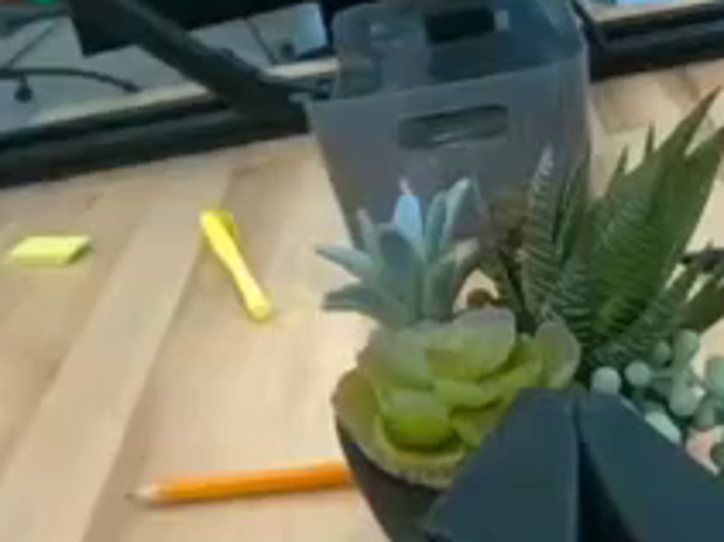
In the depth comparison of the spot at x=540, y=108 and the spot at x=403, y=341, the closer one is the spot at x=403, y=341.
Between the spot at x=355, y=15 and the spot at x=331, y=351, the one that lies farther from the camera is the spot at x=355, y=15.
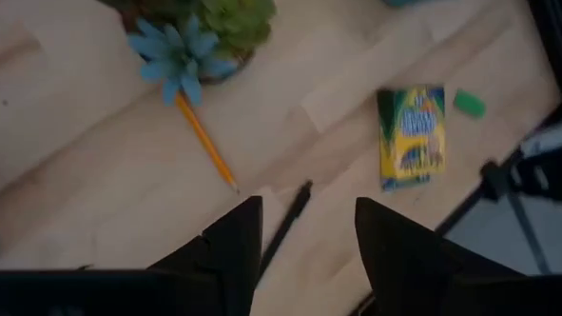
In the depth comparison of the spot at x=549, y=20 and the spot at x=119, y=107, the closer one is the spot at x=119, y=107.
Between the spot at x=452, y=29 and the spot at x=241, y=76, the one that lies farther from the camera is the spot at x=452, y=29.
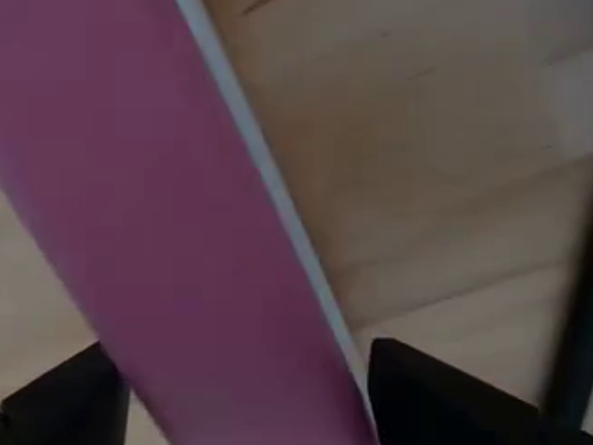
In the depth comparison of the spot at x=535, y=48 and the spot at x=159, y=436, the closer one is the spot at x=535, y=48.
Between the spot at x=280, y=139 and the spot at x=20, y=42, the one that lies farther from the camera is the spot at x=280, y=139.
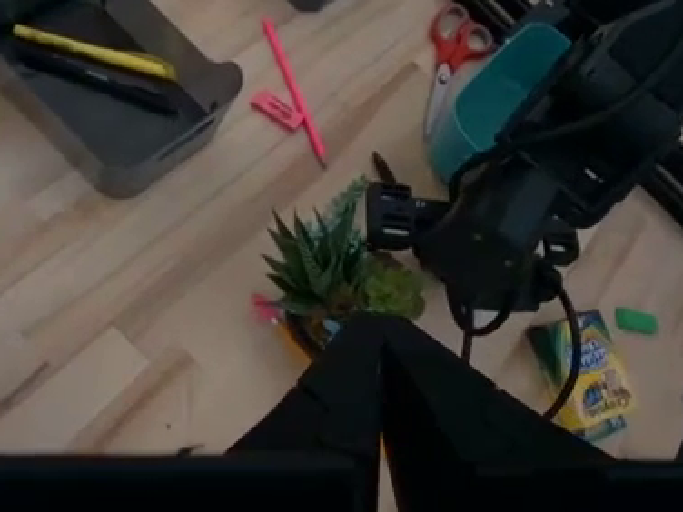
In the depth comparison of the spot at x=462, y=88 and the spot at x=342, y=244, the closer one is the spot at x=342, y=244.
Between the spot at x=633, y=427 and the spot at x=429, y=367, the one that lies farther from the camera is the spot at x=633, y=427.
